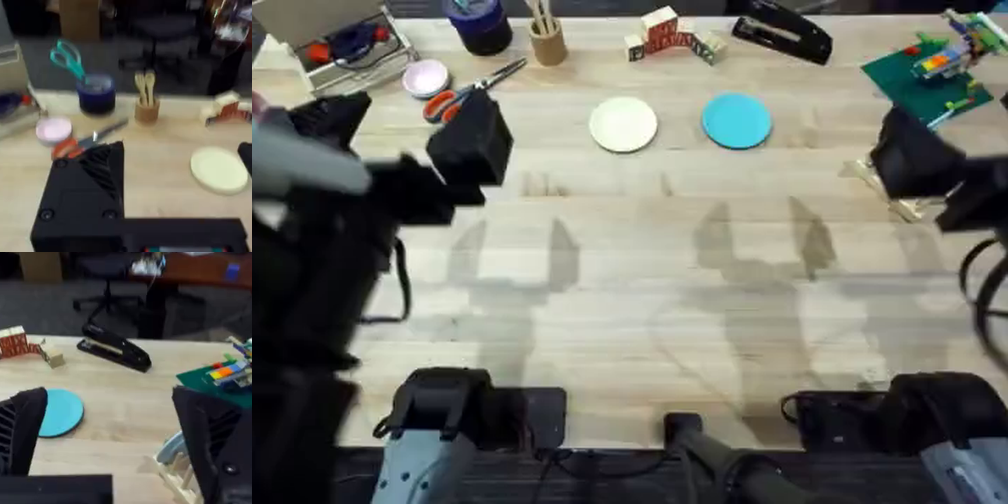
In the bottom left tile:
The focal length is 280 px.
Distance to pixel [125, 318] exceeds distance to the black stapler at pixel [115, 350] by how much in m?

1.90

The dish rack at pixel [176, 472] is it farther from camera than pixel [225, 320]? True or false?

False.

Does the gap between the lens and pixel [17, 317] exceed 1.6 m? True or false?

True.

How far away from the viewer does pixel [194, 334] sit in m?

2.31

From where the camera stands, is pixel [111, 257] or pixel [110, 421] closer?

pixel [110, 421]

